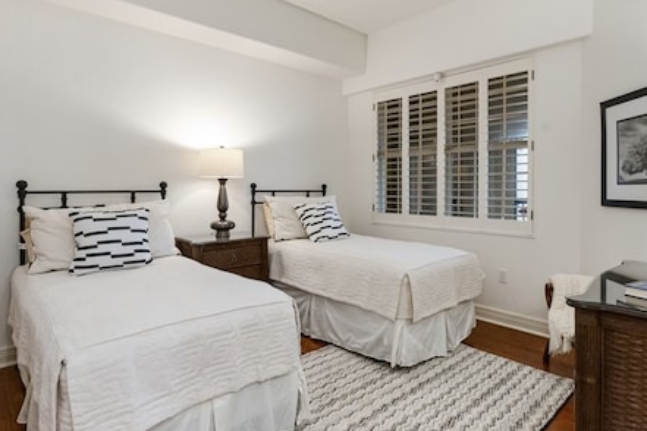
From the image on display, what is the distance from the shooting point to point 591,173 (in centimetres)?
280

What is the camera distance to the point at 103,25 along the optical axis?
310 centimetres

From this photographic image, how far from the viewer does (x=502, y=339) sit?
10.6 feet

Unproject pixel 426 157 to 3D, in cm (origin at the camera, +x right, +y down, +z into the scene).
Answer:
(108, -62, 411)

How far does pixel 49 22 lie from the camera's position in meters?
2.87

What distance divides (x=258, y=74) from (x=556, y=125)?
2.80m

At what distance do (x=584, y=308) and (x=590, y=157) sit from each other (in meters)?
2.00

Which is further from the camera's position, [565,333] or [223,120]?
[223,120]

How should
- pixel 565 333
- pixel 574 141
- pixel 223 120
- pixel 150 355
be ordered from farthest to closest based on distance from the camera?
pixel 223 120 > pixel 574 141 > pixel 565 333 > pixel 150 355

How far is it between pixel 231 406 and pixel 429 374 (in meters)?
1.40

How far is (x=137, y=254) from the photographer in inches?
104

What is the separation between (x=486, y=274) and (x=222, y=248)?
2.35 m

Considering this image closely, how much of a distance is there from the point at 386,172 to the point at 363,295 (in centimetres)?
203

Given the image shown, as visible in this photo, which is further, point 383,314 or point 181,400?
point 383,314

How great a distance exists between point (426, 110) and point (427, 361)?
2461 mm

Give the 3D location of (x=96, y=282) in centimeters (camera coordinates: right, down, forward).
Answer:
(-120, 34, 225)

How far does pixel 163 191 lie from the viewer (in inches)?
139

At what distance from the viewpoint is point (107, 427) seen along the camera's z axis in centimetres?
147

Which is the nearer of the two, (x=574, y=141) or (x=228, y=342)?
(x=228, y=342)

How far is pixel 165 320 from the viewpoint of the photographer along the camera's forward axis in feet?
5.56

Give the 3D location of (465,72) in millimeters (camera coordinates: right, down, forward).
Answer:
(1362, -1369, 3668)

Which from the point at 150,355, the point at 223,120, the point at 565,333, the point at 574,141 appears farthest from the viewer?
the point at 223,120

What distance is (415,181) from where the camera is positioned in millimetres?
4231
